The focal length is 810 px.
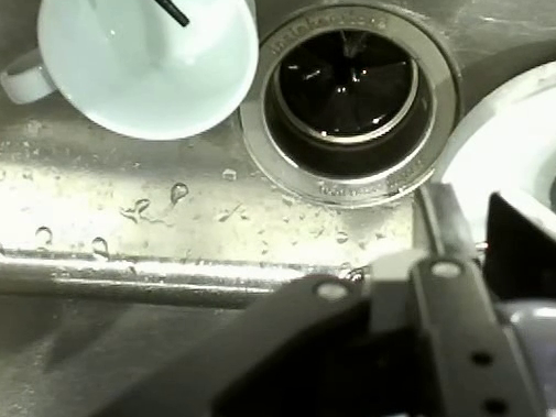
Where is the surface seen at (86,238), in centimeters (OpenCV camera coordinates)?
(-10.7, 1.6, 46.8)

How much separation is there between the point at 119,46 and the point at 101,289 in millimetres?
180

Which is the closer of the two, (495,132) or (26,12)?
(495,132)

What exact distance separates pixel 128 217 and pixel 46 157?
54mm

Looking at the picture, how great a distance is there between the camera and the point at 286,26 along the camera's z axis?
39.8cm

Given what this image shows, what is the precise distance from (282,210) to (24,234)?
14.5 cm

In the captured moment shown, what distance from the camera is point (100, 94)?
345mm

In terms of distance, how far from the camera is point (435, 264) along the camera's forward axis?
13.1cm

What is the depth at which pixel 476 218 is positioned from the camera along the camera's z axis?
15.08 inches

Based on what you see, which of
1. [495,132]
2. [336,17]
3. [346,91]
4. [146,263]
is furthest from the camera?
[146,263]

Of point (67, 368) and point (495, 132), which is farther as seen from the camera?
point (67, 368)

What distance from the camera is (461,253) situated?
135mm

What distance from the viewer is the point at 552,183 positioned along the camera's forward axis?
0.382 metres

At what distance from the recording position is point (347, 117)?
451 millimetres

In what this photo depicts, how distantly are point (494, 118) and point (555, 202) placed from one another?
0.215 ft

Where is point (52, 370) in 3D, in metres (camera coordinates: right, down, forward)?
(-0.133, 0.096, 0.499)

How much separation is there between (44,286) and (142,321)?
5.8 centimetres

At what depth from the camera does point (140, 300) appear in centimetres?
47.1

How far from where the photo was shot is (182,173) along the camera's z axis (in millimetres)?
446

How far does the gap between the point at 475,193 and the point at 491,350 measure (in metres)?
0.285

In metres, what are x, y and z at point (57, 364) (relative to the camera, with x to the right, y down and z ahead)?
(-0.129, 0.092, 0.497)

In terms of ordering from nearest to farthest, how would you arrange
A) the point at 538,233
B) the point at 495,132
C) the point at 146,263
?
the point at 538,233 → the point at 495,132 → the point at 146,263
